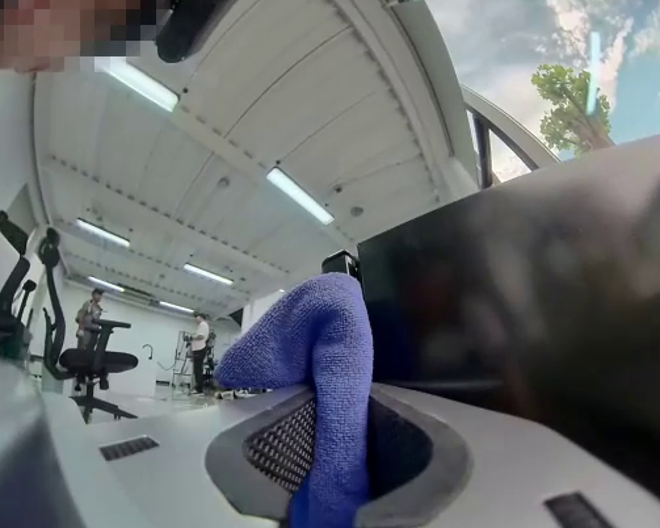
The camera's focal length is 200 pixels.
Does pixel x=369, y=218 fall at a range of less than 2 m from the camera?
nope
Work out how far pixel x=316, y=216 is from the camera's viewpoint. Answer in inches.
Roughly 116.6 in.
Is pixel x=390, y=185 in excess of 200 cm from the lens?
yep
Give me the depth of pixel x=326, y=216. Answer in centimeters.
Roughly 297.6 cm.
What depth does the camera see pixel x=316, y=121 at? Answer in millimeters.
Around 2111 mm.
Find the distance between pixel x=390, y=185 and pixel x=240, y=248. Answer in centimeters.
It comes to 320.9 cm.
